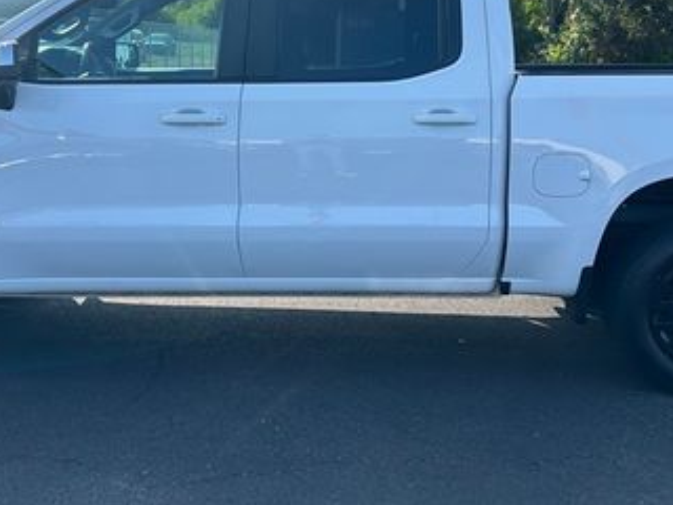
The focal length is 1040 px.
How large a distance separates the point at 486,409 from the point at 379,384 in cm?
56

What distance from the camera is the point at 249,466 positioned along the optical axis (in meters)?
4.18

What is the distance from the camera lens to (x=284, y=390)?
16.5ft

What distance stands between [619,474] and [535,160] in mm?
1402

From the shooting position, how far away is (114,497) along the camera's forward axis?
12.8ft

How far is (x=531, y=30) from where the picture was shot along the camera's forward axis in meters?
26.3

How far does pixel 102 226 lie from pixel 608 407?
2.47 m

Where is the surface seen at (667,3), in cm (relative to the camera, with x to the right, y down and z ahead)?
(753, -566, 2345)

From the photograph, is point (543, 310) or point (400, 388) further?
point (543, 310)

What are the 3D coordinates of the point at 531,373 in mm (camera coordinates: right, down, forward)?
(981, 606, 5350)

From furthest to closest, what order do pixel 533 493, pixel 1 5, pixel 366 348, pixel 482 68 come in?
1. pixel 1 5
2. pixel 366 348
3. pixel 482 68
4. pixel 533 493

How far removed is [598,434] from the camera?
4570 mm

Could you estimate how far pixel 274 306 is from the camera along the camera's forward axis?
646 centimetres

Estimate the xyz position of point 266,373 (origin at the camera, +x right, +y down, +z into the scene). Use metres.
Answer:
(-0.35, 0.60, 5.24)

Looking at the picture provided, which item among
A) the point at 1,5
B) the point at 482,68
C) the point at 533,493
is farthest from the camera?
the point at 1,5

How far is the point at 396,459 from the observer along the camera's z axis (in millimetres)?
4265

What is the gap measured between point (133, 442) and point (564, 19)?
74.0 ft

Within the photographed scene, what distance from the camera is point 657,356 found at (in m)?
4.95

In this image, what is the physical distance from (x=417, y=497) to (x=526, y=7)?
23997 millimetres

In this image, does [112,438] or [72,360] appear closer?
[112,438]

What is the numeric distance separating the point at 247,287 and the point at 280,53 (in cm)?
110

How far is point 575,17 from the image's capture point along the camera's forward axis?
24.2 m

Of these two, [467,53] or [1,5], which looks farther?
[1,5]
